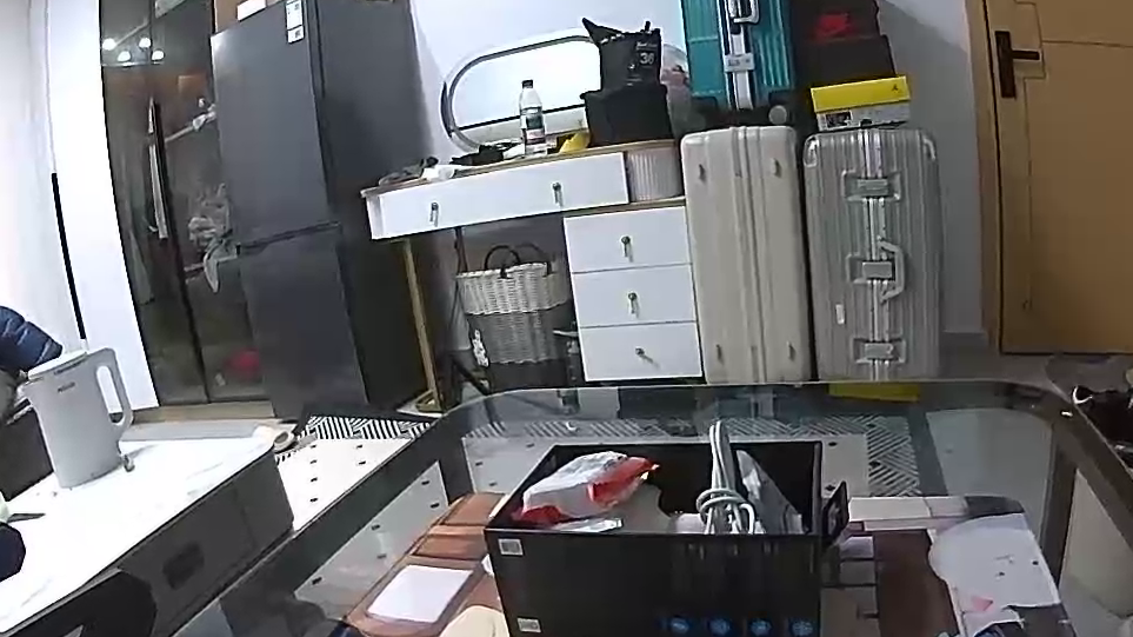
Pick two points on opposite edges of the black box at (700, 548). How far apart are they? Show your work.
Actual span ≈ 18.0 cm
Edge pixels: (487, 548), (834, 548)
Apparent span = 834 - 487 = 347 px
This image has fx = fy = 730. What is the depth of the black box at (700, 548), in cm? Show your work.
Distance from the camera = focal length · actual span / apparent span = 730 · 18.0 / 347 = 37.9 cm
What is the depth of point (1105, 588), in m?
0.370
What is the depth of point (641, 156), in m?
1.794
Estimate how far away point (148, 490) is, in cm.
91.4
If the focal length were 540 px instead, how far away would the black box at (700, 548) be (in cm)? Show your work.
Distance from the camera = focal length · actual span / apparent span = 540 · 18.0 / 347 = 28.0 cm
